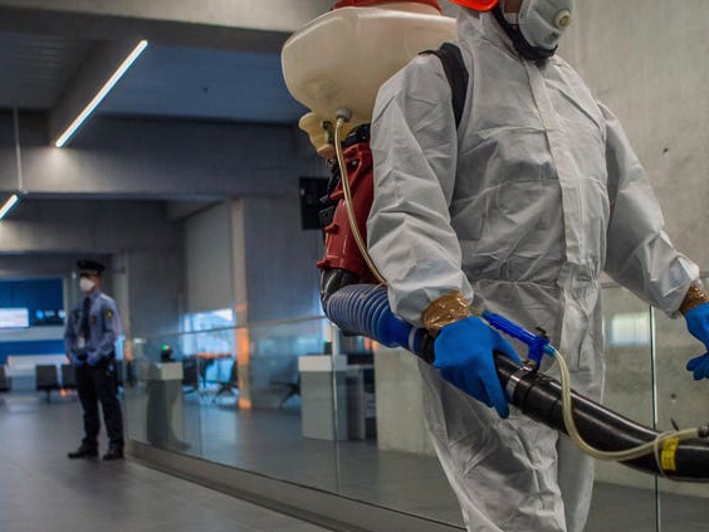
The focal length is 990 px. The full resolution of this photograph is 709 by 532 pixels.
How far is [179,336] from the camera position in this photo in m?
8.67

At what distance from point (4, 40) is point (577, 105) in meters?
10.7

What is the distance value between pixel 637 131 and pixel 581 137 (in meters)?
4.16

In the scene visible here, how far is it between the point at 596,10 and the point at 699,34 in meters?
0.92

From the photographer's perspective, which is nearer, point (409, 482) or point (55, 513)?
point (409, 482)

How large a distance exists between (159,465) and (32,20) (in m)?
3.82

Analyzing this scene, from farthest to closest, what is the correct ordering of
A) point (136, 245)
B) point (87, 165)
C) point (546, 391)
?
point (136, 245), point (87, 165), point (546, 391)

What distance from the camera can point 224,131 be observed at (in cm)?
1706

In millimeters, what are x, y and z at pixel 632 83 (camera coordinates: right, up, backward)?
(1714, 1121, -6066)

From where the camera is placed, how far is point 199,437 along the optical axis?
7951 millimetres

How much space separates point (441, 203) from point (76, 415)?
51.2ft

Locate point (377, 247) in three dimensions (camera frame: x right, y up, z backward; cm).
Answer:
(4, 4, -186)

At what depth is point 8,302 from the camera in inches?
1146

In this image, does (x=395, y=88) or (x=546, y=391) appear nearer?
(x=546, y=391)

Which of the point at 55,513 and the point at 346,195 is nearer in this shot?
the point at 346,195

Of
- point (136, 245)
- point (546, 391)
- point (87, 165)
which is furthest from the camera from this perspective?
point (136, 245)

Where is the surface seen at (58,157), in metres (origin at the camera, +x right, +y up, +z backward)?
(-4.58, 1.67, -15.58)

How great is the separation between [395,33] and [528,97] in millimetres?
448

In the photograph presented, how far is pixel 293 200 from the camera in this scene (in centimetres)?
1796

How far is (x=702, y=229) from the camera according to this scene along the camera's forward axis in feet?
18.3

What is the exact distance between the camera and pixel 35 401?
22377 mm

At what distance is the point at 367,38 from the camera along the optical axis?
7.71ft

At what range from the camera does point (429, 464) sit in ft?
15.2
